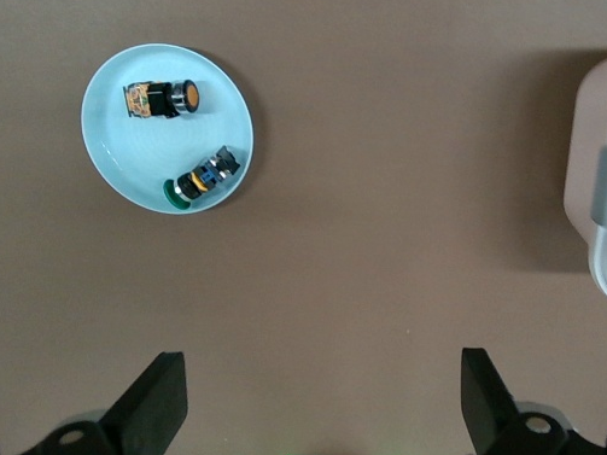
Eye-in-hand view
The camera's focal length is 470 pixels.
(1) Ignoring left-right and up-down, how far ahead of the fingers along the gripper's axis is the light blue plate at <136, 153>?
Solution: Estimated 36.6 centimeters.
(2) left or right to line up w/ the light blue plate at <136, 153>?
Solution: Should be left.
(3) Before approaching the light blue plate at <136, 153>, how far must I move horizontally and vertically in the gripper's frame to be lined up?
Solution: Go 23.7 centimeters to the left and 6.3 centimeters up.
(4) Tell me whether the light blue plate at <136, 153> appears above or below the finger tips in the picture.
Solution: In the picture, the light blue plate at <136, 153> is above the finger tips.
